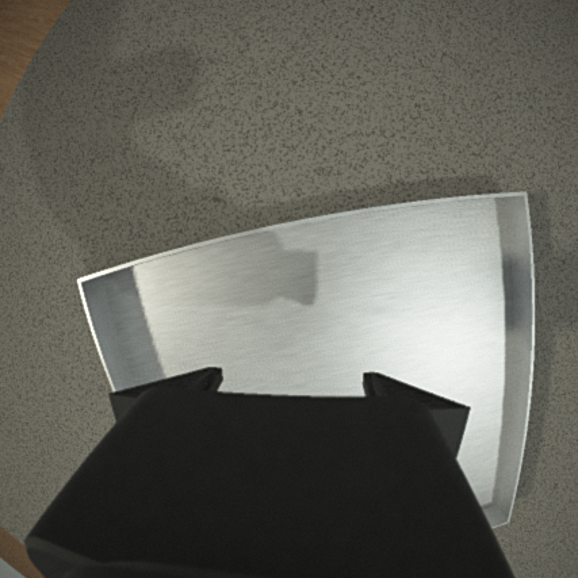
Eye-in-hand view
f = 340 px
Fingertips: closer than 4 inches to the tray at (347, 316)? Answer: Yes.
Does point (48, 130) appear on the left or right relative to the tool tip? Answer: Left.
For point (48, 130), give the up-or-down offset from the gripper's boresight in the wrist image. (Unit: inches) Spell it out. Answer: Six inches up.
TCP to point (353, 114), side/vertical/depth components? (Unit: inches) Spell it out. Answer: One inch right, five inches up and three inches forward.
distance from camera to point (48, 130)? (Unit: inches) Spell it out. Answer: Six inches.
